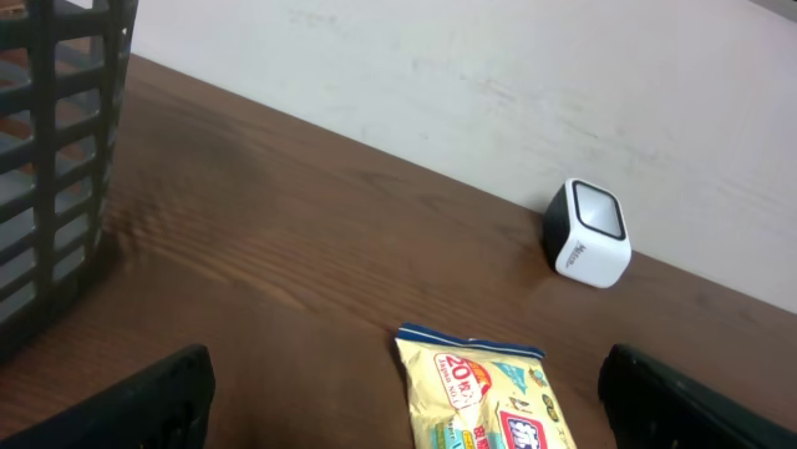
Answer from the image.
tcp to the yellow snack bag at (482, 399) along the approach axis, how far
11.2 cm
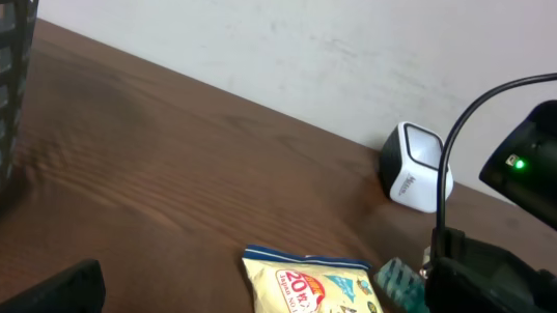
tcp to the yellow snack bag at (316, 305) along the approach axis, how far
11.1 cm
